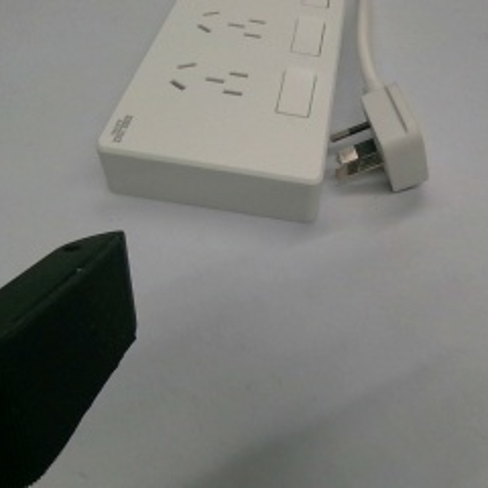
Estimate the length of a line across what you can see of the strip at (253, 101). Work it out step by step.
Real size ≈ 8.5 cm
Endpoints: (129, 84), (330, 112)
Size in pixels = √((330 − 129)² + (112 − 84)²) = 203 px
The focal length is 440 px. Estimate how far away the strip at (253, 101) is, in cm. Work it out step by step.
Depth = focal length × real size / size in pixels = 440 × 8.5 / 203 = 18.4 cm
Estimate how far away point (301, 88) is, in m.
0.191
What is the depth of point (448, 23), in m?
0.279
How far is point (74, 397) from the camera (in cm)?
7.4
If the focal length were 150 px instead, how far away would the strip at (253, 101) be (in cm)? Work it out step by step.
Depth = focal length × real size / size in pixels = 150 × 8.5 / 203 = 6.3 cm
